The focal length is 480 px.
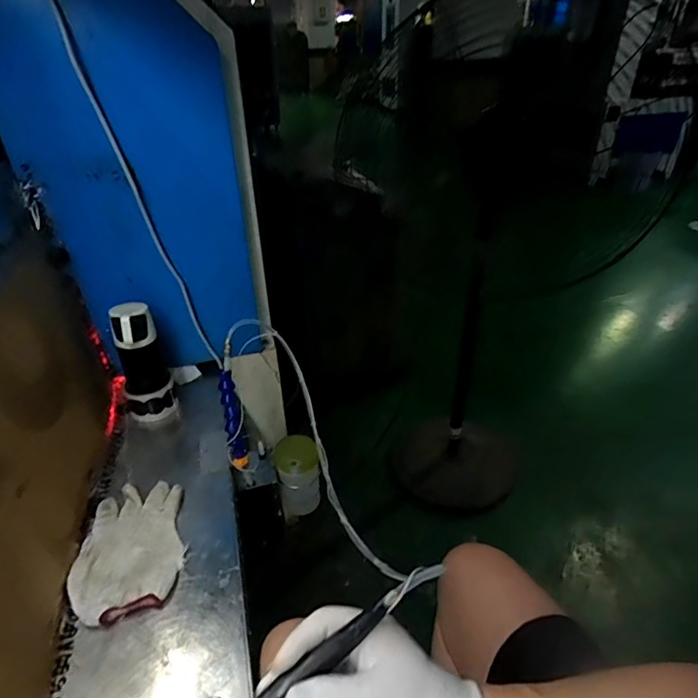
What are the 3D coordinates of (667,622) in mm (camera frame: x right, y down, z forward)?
(828, 711, 1237)

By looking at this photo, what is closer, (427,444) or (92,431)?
(92,431)

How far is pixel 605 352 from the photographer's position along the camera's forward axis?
8.504ft

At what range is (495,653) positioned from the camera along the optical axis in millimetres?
548

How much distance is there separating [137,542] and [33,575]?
125 millimetres

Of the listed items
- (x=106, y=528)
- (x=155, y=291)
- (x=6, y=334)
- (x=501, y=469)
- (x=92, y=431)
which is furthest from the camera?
(x=501, y=469)

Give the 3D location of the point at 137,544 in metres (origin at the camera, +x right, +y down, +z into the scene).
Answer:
(-0.284, 0.262, 0.639)

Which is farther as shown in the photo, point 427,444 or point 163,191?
point 427,444

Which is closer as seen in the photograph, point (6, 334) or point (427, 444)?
point (6, 334)

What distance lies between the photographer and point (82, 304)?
81.9 cm

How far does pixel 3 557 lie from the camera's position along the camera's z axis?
495mm

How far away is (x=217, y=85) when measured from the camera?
0.690 meters

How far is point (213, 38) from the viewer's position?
646 mm

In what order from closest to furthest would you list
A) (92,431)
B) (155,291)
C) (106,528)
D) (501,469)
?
1. (106,528)
2. (92,431)
3. (155,291)
4. (501,469)

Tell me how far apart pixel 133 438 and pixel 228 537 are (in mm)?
287

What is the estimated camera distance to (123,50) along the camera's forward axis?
0.619m

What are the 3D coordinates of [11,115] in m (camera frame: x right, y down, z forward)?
(-0.450, -0.312, 0.636)

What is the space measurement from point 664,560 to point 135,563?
1.378 m

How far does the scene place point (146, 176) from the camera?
0.735 meters

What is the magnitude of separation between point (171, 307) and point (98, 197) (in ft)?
0.727

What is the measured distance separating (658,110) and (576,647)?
2.623 m

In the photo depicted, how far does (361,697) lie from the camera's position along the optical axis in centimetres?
30.4

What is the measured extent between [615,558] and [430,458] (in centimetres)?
61.5
